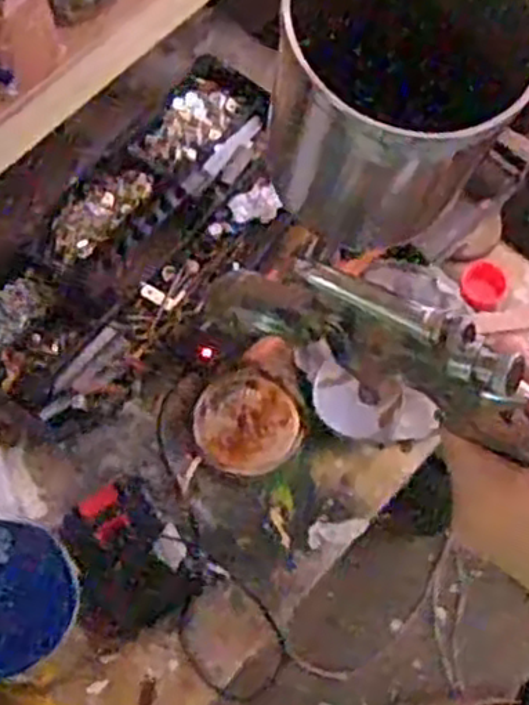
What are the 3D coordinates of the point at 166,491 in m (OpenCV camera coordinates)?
(-0.080, 0.114, 0.752)

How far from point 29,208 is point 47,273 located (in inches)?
2.21

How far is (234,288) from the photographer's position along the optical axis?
0.785 meters

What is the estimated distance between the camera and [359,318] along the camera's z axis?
778mm

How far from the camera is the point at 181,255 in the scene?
787 mm

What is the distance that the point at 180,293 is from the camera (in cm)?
78.1

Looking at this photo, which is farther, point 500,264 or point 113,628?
point 500,264

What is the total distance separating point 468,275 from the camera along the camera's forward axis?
0.802 meters

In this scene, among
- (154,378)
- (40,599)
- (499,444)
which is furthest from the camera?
(154,378)

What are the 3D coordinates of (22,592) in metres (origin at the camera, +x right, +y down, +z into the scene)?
(-0.171, 0.170, 0.658)

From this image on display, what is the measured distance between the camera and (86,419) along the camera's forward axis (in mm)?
750

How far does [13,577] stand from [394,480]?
29.4cm

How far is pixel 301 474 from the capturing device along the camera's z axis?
28.86 inches

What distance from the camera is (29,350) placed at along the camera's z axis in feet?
2.521

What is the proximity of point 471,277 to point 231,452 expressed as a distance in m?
0.264

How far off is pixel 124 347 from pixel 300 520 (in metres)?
0.203

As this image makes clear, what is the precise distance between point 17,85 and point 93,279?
166 mm

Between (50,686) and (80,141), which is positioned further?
(80,141)

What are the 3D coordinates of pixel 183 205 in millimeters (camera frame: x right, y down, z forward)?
(-68, -124, 776)

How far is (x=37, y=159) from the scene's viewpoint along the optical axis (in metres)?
0.808

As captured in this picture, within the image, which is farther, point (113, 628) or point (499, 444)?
point (113, 628)

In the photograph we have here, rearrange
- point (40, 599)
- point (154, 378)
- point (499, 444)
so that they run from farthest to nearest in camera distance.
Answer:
point (154, 378)
point (40, 599)
point (499, 444)

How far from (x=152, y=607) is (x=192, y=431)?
14.4cm
